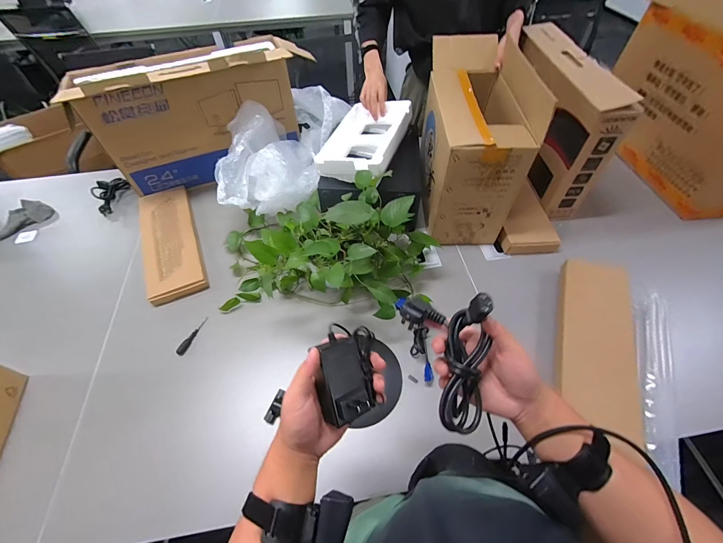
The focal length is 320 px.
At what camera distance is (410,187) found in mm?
931

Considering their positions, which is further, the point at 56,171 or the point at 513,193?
the point at 56,171

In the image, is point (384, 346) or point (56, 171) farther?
point (56, 171)

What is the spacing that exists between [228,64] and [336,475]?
3.379ft

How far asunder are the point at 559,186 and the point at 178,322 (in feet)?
3.810

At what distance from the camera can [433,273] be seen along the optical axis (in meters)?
0.945

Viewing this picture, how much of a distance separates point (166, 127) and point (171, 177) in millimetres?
168

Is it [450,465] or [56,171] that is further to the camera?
[56,171]

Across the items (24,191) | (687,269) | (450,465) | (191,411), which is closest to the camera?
(450,465)

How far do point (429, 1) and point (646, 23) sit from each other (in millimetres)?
742

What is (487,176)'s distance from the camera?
78.4 centimetres

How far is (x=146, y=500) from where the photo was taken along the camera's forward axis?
2.187ft

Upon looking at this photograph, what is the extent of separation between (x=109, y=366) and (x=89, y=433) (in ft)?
0.465

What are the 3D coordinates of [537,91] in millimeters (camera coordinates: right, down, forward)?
(398, -408, 718)

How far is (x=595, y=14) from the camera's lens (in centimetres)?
191.4

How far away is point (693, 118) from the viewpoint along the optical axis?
3.288ft

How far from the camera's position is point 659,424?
0.643m

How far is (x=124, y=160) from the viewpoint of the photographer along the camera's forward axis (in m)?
1.003

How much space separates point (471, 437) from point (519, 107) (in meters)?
0.812

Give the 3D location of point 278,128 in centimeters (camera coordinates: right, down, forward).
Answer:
(-29.9, -51.2, 113.7)

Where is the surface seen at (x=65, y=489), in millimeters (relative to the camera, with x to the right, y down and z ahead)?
(-593, 435, 635)

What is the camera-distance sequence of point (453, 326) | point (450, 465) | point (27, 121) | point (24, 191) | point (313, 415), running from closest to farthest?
point (313, 415), point (453, 326), point (450, 465), point (24, 191), point (27, 121)

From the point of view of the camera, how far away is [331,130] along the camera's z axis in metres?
1.000
